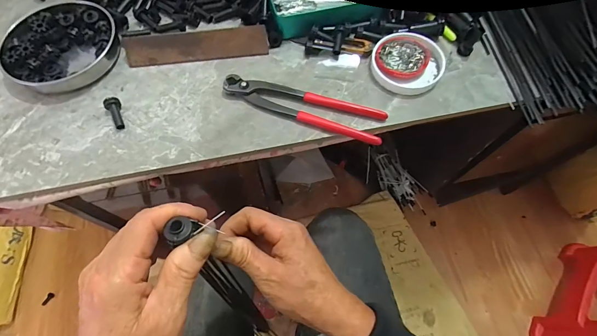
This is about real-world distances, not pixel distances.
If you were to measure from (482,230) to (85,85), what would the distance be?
1264mm

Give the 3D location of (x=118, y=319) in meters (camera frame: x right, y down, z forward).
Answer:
(-0.100, 0.084, 0.175)

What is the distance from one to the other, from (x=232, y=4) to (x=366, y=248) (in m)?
0.416

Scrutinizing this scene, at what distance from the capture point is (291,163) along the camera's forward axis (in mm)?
1169

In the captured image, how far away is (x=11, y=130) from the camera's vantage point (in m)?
0.380

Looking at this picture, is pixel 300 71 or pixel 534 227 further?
pixel 534 227

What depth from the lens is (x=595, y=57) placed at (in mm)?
391

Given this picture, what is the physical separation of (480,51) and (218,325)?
1.828 feet

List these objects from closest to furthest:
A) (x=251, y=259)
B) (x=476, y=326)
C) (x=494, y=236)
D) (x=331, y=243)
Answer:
(x=251, y=259)
(x=331, y=243)
(x=476, y=326)
(x=494, y=236)

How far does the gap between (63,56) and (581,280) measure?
144.9cm

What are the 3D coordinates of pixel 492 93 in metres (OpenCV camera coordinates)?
(0.247, -0.094, 0.399)

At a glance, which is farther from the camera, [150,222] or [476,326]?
[476,326]

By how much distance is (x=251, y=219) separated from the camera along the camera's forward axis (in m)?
0.270

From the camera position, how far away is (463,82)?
40.7 centimetres

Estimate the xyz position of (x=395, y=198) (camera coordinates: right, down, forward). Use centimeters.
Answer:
(35.0, 11.0, 113.6)

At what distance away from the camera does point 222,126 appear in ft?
1.242

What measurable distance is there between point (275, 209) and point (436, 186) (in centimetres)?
56.8

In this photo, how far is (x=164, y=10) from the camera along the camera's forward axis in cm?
46.3

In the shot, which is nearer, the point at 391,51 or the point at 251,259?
the point at 251,259

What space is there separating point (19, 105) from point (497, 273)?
4.335 feet

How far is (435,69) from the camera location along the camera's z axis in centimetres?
41.3

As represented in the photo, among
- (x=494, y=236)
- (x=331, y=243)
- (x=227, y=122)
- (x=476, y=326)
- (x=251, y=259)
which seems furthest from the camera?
(x=494, y=236)

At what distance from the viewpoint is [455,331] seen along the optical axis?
100.3cm
